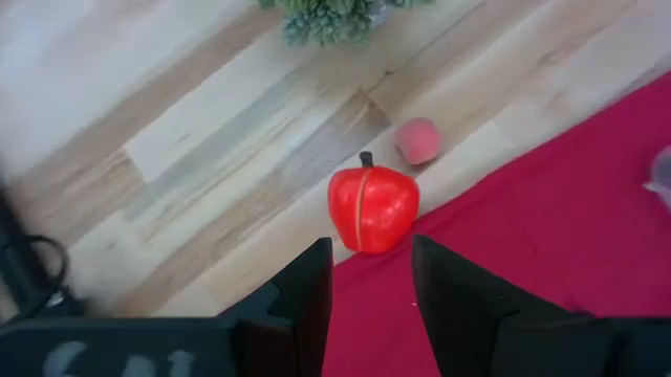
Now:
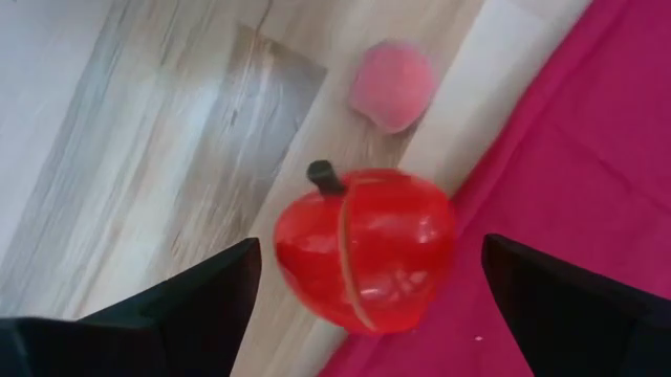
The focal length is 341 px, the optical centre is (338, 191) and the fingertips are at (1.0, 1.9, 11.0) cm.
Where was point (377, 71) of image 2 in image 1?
[413, 128]
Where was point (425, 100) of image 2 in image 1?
[433, 152]
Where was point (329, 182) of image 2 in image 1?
[367, 163]
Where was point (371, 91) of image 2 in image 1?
[407, 136]
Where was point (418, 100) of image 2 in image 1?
[428, 148]
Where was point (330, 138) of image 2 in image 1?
[378, 156]
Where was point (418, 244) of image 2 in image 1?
[395, 206]
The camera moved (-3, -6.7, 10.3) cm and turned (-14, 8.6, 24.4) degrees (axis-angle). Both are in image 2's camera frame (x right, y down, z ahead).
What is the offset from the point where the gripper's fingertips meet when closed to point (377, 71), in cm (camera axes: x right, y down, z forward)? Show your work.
Same point in image 1: (413, 128)
Lens distortion: small
Corrected for the turn = (413, 128) rotated by (14, -8.6, -24.4) degrees = (313, 23)
Shift in x = 313 − 377 = -64 px
Pixels from centre = 313 − 338 = -25 px
Depth = (focal length × move right − pixels from centre × move ahead) / shift = (341 × (-3) − (-25) × 10.3) / (-64) = (-1023 − (-257.5)) / (-64) = -765.5 / (-64) = 12.0 cm
Right of the camera = (x − centre x) × depth / focal length = (377 − 338) × 12.0 / 341 = 1.4 cm
Down from the camera = (y − centre y) × depth / focal length = (71 − 191) × 12.0 / 341 = -4.2 cm
From the fingertips = (right, down, depth) − fingertips = (1.4, -4.2, 12.0) − (1.0, 1.9, 11.0) = (0.4, -6.1, 1.0) cm
Would the fingertips close on that exact spot? no
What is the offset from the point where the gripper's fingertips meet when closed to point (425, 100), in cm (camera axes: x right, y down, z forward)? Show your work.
Same point in image 1: (433, 152)
Lens distortion: small
Corrected for the turn = (433, 152) rotated by (14, -8.6, -24.4) degrees = (342, 40)
Shift in x = 342 − 425 = -83 px
Pixels from centre = 342 − 338 = 4 px
Depth = (focal length × move right − pixels from centre × move ahead) / shift = (341 × (-3) − 4 × 10.3) / (-83) = (-1023 − 41.2) / (-83) = -1064.2 / (-83) = 12.8 cm
Right of the camera = (x − centre x) × depth / focal length = (425 − 338) × 12.8 / 341 = 3.3 cm
Down from the camera = (y − centre y) × depth / focal length = (100 − 191) × 12.8 / 341 = -3.4 cm
From the fingertips = (right, down, depth) − fingertips = (3.3, -3.4, 12.8) − (1.0, 1.9, 11.0) = (2.3, -5.3, 1.8) cm
Would the fingertips close on that exact spot? no
